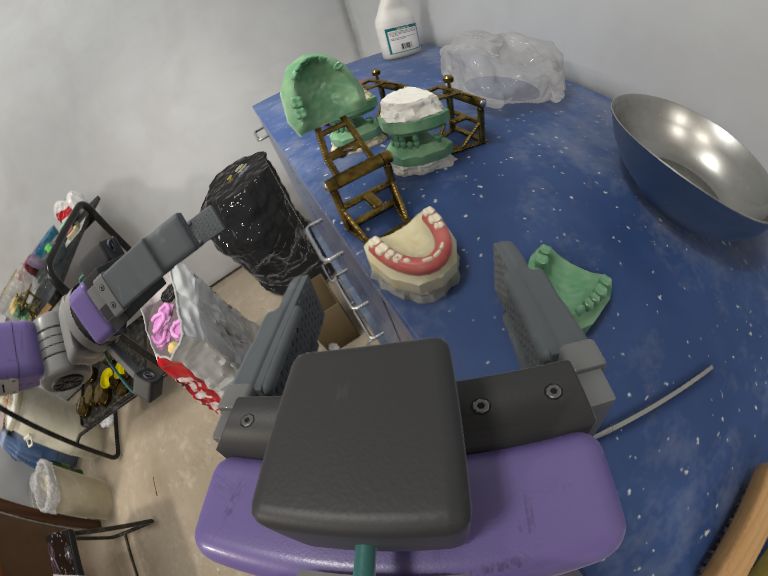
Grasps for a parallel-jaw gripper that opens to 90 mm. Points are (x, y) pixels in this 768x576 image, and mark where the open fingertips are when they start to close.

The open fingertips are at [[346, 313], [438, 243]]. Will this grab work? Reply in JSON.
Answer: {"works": false, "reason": "finger_hits_object"}

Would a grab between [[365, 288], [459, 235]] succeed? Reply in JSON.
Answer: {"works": true}

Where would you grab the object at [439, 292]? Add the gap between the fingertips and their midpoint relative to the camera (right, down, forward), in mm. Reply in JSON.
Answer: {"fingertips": [[357, 276], [471, 252]], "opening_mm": 88, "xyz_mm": [23, -18, 226]}

